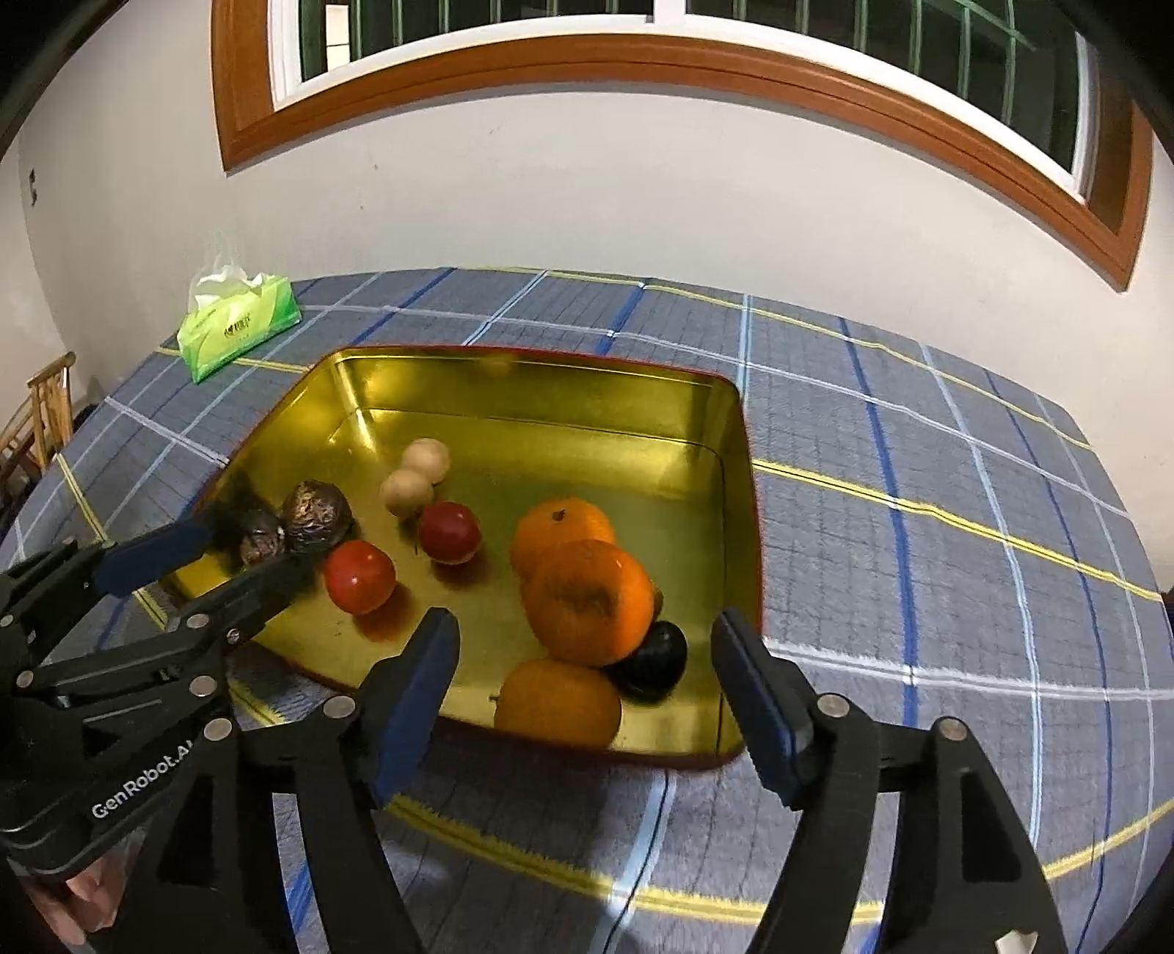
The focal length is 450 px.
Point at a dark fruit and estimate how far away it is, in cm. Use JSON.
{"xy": [315, 514], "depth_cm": 18.5}
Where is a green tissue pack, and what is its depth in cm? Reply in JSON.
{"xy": [238, 312], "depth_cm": 31.8}
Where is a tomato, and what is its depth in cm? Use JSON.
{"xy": [360, 574], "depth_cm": 16.2}
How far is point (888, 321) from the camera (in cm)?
46.2
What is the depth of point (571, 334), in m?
0.336
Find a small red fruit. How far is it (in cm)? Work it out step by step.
Position in the image: (450, 531)
Opposite edges: (449, 501), (449, 564)
Size in pixels = 564 - 501 = 63 px
Physical size ≈ 2.6 cm
Depth = focal length * physical size / size in pixels = 450 * 2.6 / 63 = 18.6 cm
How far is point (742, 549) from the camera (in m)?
0.166
